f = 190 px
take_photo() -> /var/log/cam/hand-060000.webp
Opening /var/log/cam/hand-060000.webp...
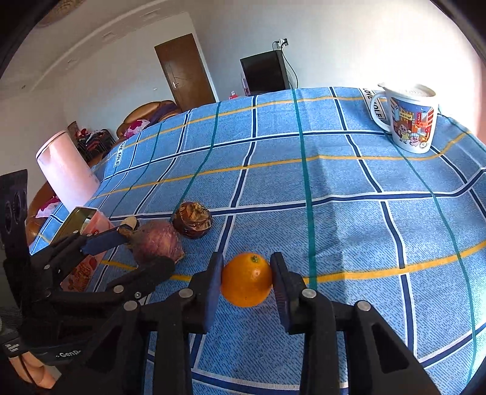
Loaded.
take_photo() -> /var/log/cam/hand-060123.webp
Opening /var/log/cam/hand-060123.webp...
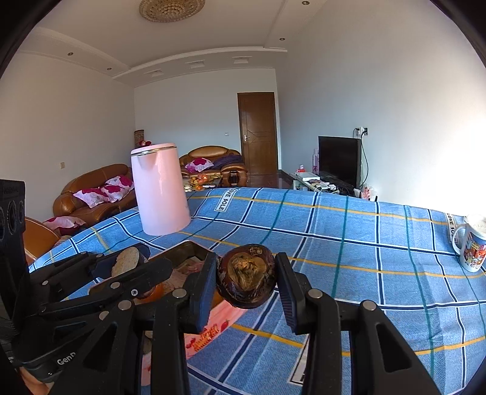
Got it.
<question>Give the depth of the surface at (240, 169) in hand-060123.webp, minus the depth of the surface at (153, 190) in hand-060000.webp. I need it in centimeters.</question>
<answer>310.6</answer>
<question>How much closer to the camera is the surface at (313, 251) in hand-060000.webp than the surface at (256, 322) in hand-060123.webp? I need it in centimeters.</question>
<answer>6.0</answer>
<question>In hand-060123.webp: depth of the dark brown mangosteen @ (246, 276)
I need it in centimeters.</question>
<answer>9.9</answer>
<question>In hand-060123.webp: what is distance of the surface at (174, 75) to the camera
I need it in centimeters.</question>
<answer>332.7</answer>
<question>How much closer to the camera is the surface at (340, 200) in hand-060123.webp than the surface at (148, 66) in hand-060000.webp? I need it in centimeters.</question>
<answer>226.5</answer>
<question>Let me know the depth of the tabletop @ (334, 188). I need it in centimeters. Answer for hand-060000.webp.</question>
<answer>17.2</answer>
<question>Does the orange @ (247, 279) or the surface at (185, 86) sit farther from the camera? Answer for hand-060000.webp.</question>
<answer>surface at (185, 86)</answer>
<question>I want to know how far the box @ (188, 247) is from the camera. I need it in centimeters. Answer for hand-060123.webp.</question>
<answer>30.5</answer>
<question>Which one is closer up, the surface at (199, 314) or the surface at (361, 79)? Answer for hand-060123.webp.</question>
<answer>surface at (199, 314)</answer>
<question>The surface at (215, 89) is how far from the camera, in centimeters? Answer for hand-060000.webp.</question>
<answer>359.3</answer>
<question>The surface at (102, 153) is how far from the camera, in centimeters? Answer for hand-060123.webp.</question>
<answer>267.0</answer>
